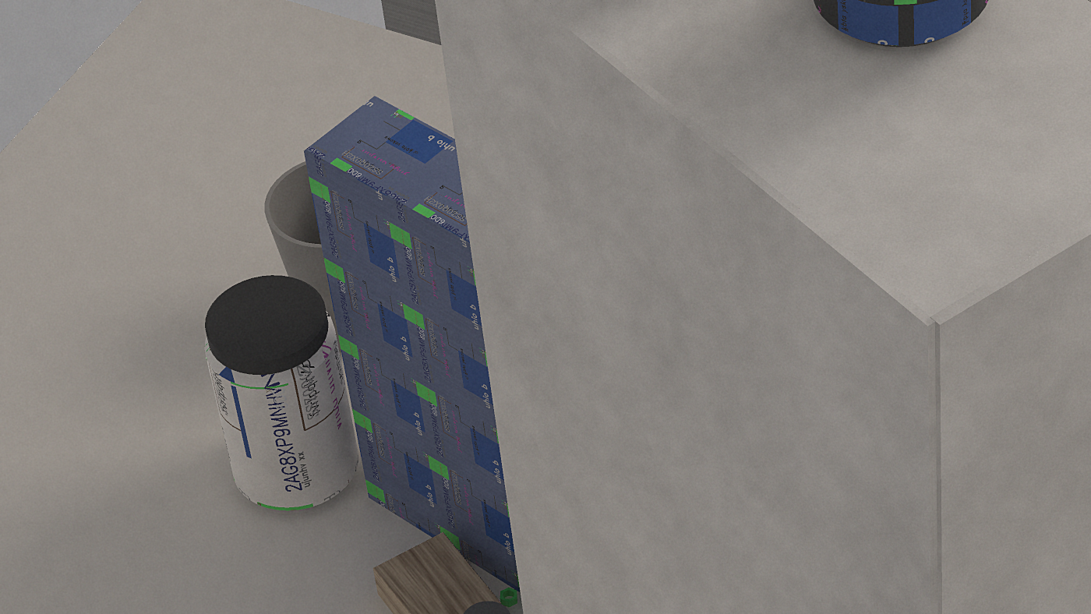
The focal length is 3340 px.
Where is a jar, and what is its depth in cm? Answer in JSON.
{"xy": [280, 393], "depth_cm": 190.6}
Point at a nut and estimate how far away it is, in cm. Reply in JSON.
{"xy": [509, 593], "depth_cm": 191.9}
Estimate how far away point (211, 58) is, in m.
2.290
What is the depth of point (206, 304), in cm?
211.6
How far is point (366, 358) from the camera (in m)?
1.882
